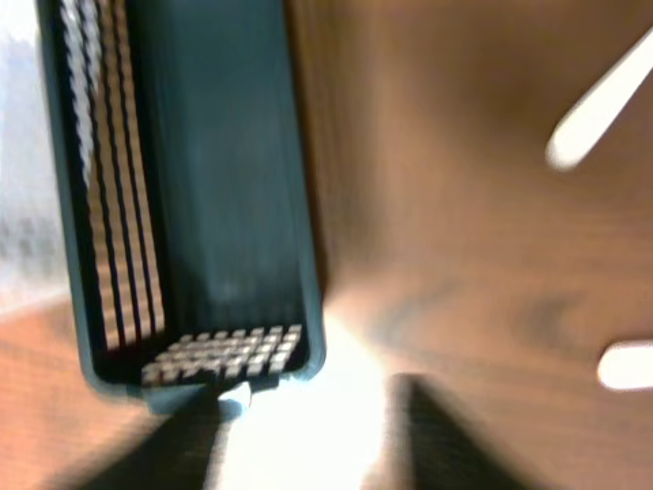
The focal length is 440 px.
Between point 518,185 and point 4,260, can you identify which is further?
point 4,260

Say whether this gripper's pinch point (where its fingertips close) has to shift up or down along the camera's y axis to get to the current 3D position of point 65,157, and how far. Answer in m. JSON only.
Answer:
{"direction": "up", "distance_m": 0.081}

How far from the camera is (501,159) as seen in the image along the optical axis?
0.901 ft

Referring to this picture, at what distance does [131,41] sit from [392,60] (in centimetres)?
18.0

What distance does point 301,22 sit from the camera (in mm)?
289

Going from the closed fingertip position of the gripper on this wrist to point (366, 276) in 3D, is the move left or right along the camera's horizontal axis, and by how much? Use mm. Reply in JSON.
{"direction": "right", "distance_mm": 29}

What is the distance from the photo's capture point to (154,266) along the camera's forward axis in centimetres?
29.2

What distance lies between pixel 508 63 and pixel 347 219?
5.40 inches

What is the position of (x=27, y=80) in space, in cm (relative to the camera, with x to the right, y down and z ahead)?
(-22.1, -12.1, 31.6)

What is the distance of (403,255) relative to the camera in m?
0.285

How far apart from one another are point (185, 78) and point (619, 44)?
273mm

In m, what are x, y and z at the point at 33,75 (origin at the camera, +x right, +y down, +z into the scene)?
(-0.216, -0.125, 0.314)

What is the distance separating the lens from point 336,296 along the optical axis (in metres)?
0.292

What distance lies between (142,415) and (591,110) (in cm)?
36.0

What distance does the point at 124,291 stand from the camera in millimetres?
257

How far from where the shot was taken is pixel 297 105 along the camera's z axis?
291 mm

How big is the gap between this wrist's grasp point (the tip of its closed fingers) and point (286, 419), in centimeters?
22.3

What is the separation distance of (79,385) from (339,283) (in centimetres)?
21.0

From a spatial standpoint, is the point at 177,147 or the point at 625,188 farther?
the point at 177,147

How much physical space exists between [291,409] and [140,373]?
4.25 inches

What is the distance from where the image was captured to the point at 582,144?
10.54 inches

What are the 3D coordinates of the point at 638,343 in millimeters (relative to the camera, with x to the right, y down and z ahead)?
(186, 59, 267)

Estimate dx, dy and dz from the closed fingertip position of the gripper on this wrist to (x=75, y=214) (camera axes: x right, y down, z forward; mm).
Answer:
(-128, -50, 131)

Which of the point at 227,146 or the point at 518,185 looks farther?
the point at 227,146

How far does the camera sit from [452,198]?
0.279 metres
